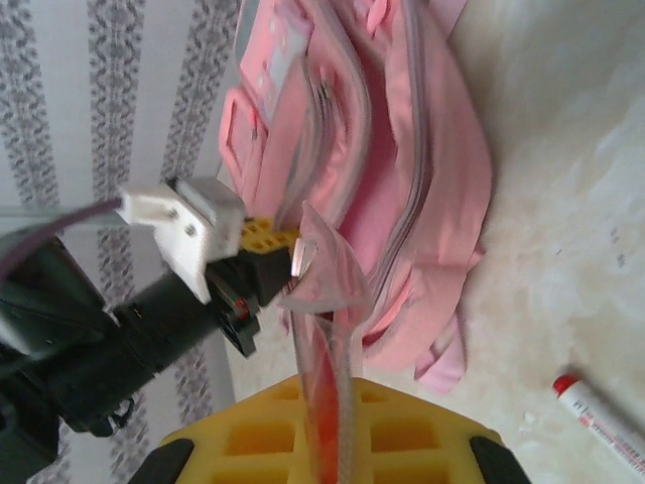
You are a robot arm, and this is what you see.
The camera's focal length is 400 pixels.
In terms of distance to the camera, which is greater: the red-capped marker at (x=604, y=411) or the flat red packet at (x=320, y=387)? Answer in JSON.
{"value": "red-capped marker"}

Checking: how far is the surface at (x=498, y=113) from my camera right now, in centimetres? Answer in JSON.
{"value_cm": 27.4}

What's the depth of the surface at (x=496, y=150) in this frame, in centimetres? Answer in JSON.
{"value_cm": 27.6}

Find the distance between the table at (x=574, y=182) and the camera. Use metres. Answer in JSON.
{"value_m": 0.233}

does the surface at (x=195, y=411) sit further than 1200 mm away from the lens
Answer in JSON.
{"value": false}

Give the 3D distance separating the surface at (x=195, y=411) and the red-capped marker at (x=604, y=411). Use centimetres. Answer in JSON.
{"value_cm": 80.4}

